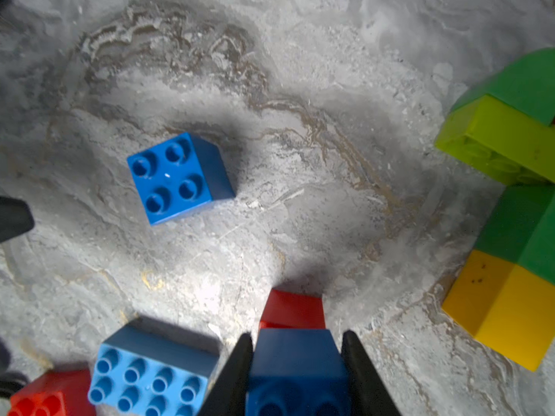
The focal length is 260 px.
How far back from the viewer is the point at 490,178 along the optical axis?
0.455ft

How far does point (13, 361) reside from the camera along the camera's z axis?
7.20 inches

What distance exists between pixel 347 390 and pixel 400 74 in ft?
0.486

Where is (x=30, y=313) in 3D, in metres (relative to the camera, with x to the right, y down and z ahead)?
(-0.157, 0.063, 0.179)

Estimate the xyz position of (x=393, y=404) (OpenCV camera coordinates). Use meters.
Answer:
(0.029, 0.046, 0.063)

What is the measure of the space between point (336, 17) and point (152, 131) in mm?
126

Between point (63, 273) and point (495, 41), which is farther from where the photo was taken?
point (63, 273)

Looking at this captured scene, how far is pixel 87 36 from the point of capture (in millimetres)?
162

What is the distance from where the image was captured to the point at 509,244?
0.389 ft

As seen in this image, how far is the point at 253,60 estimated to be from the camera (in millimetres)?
151

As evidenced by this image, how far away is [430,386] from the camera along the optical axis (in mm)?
150

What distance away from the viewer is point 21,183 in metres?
0.173

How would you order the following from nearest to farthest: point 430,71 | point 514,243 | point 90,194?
1. point 514,243
2. point 430,71
3. point 90,194

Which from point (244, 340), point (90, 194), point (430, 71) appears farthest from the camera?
point (90, 194)

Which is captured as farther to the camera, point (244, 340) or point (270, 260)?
point (270, 260)

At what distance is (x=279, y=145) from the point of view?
152 millimetres

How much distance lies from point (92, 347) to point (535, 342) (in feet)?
0.815

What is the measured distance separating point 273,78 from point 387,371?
0.585ft

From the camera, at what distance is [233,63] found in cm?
15.3

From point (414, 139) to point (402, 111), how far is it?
0.017 m

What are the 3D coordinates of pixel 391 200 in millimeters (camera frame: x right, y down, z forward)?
(68, -4, 146)

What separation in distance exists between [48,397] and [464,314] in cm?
23.7

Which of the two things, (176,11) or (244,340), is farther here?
(176,11)
